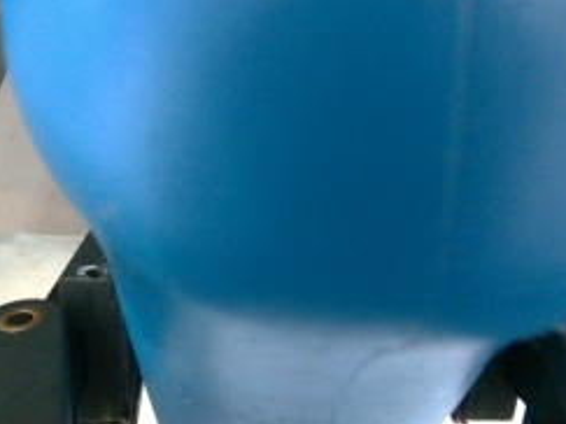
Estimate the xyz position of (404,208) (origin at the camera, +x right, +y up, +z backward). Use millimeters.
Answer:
(10, 0, -43)

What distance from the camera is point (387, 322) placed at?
0.049 meters

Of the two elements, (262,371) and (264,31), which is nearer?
(264,31)

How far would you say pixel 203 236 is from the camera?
0.141 feet

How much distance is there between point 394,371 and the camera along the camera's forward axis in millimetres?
58

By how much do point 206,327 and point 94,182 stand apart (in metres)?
0.019

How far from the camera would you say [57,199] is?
3.634ft

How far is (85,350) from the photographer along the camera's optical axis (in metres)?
0.076

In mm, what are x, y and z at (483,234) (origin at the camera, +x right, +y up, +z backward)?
(17, -2, -44)

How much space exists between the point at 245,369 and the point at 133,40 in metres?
0.037

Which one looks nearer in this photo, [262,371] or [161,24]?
[161,24]

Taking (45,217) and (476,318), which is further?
(45,217)

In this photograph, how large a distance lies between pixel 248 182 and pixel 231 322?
0.61 inches

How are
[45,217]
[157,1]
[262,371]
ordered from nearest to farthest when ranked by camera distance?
[157,1], [262,371], [45,217]

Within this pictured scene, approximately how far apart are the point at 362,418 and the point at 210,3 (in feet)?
0.184

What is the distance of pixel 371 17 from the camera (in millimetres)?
38

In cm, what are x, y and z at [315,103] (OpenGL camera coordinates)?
(0.2, 0.8, -3.9)

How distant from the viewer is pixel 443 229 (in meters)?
0.044

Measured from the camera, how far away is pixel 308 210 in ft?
0.139

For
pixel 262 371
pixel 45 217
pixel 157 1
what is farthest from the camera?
pixel 45 217

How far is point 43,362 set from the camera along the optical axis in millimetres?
61
